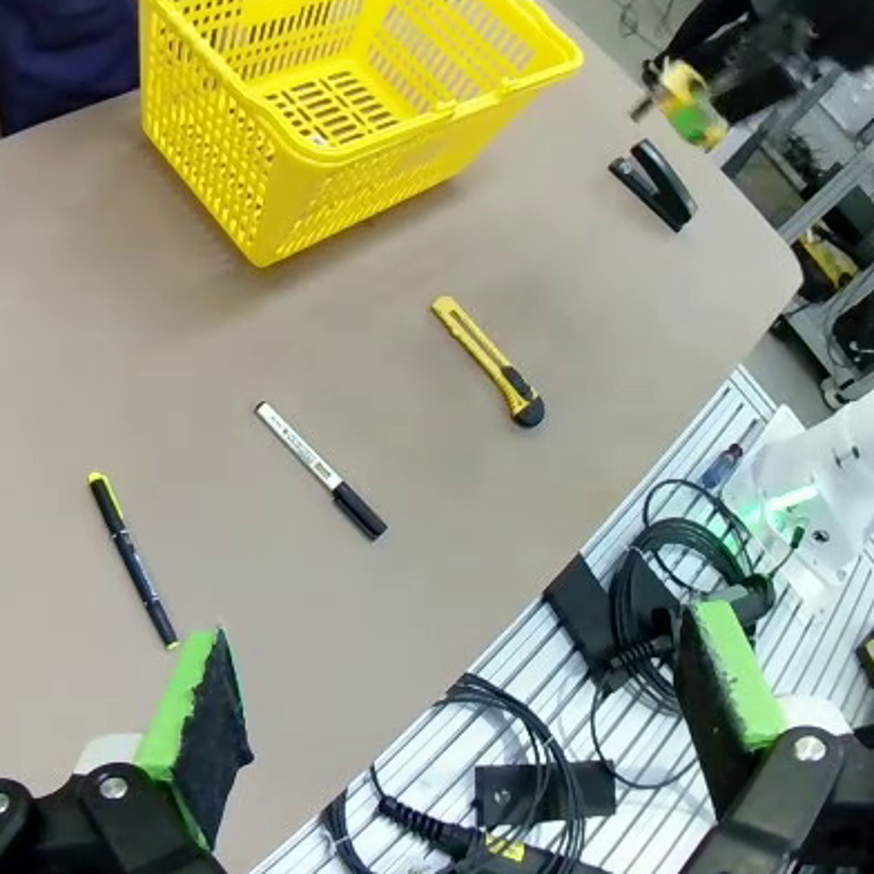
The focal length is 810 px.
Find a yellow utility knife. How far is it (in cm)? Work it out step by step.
Location: (525, 404)
Edge pixels: (444, 297), (537, 422)
Span in the image = √((537 − 444)² + (422 − 297)²) = 156 px
Real span ≈ 14.3 cm
Depth = focal length × real span ÷ span in the image = 810 × 14.3 ÷ 156 = 74.2 cm
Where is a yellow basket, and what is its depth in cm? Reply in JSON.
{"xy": [335, 59], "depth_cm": 83.8}
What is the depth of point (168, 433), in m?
0.584
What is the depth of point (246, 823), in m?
0.471
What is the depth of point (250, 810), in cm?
47.7
